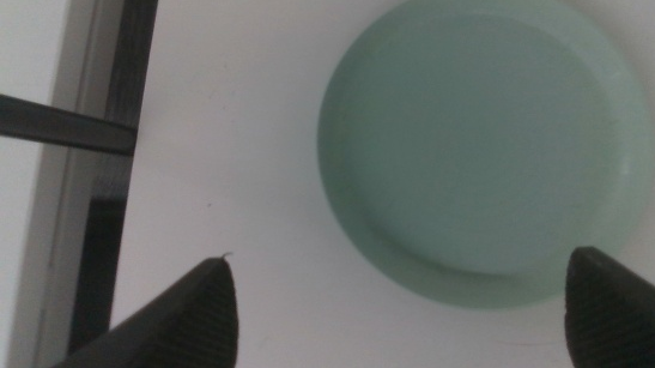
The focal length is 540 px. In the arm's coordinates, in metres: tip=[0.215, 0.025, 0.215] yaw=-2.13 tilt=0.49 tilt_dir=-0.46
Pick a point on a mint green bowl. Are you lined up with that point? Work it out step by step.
Mint green bowl: at (486, 134)
Going straight down, the gripper lands at: (416, 238)
Offset right in the picture: about 0.044 m
Offset up in the picture: about 0.057 m
Picture right, in the arm's axes = (cos(yaw), sin(yaw)) = (cos(-2.13), sin(-2.13)) = (-0.531, -0.848)
Picture up, in the arm's axes = (-sin(yaw), cos(yaw)) = (0.848, -0.531)
Move = offset right * picture right + offset up * picture up = 0.044 * (-0.531, -0.848) + 0.057 * (0.848, -0.531) = (0.025, -0.068) m
Goal = tip + move = (0.215, 0.025) + (0.025, -0.068) = (0.240, -0.043) m
Length of the move = sqrt(0.025^2 + (-0.068)^2) = 0.072 m
Lined up (within 0.02 m)? 0.072 >= 0.02, so no
